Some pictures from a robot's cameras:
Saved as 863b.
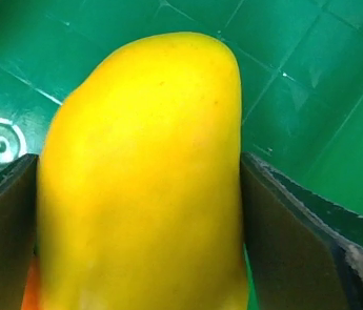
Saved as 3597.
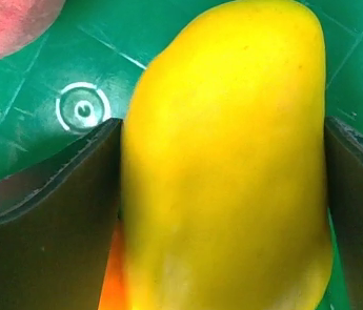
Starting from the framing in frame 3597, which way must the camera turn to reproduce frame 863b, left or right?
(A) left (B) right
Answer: B
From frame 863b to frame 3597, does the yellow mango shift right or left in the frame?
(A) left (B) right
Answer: B
